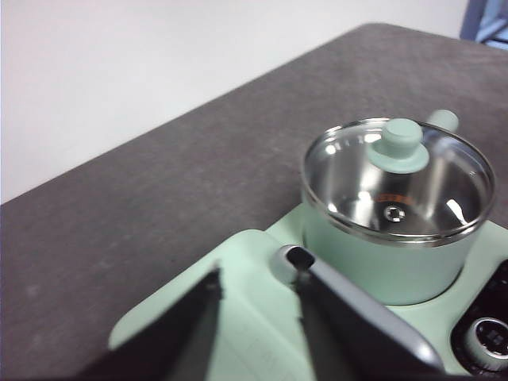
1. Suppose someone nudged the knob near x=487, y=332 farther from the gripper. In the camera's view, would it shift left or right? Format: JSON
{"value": "right"}
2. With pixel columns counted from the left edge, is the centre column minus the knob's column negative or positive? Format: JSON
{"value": "negative"}
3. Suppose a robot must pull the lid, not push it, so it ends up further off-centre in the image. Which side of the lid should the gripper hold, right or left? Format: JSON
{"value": "right"}
